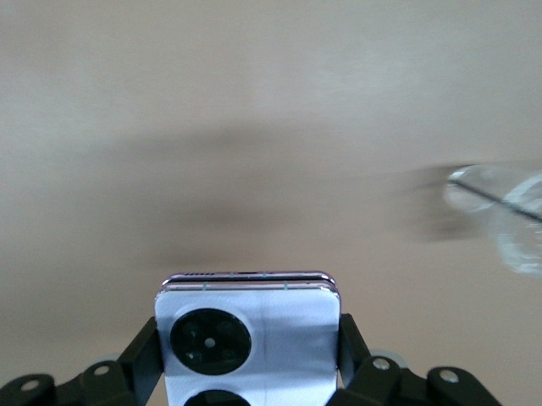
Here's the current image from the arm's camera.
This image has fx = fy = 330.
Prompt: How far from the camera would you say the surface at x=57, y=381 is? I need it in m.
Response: The surface at x=57, y=381 sits about 0.544 m away.

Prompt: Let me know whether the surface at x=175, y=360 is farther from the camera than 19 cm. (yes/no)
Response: no

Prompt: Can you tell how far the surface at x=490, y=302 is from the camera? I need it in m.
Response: About 0.452 m.

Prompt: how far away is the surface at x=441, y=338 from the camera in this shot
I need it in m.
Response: Around 0.473 m.

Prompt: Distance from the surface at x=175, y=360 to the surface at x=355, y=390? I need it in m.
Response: ~0.075 m

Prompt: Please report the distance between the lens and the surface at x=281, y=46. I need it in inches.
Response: About 14.9 in from the camera.

